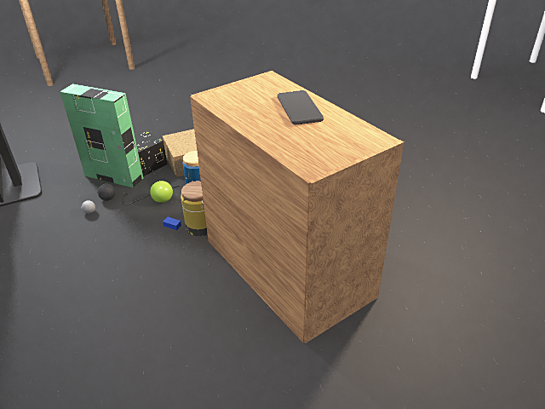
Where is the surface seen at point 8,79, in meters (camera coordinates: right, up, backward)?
(-1.242, 0.586, -2.352)

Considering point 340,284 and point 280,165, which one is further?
point 340,284

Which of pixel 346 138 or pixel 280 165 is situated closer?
pixel 280 165

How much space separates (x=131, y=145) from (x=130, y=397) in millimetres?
810

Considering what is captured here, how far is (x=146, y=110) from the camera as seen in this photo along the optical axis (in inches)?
81.87

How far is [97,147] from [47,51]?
4.478ft

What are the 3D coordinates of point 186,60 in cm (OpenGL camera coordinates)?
(-42.7, 71.6, -249.9)

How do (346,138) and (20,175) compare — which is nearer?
(346,138)

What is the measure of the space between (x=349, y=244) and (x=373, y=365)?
0.281 meters

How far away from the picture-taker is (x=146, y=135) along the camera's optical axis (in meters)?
1.722

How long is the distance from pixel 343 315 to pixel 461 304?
297mm

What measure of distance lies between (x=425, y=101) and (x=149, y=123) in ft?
3.741

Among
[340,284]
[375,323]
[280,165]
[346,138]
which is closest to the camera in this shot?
[280,165]

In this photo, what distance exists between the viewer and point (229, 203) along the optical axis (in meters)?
1.197

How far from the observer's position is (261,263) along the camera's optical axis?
1.173 meters

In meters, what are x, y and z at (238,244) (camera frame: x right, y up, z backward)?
(-0.084, -0.098, -1.245)

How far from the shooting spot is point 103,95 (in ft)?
4.862

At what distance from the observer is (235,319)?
1204mm

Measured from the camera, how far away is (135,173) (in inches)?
64.36

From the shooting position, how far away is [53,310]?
1.234m

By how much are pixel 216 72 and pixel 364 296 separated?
60.41 inches

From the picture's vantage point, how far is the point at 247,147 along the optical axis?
1.014m

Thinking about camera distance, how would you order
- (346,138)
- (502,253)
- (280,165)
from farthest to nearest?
(502,253), (346,138), (280,165)
